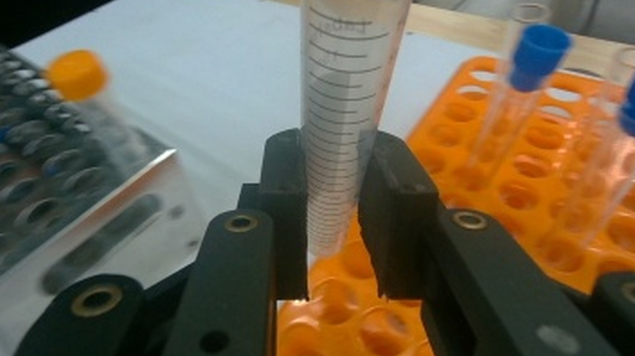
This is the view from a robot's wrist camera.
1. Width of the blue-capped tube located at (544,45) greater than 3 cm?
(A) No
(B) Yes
A
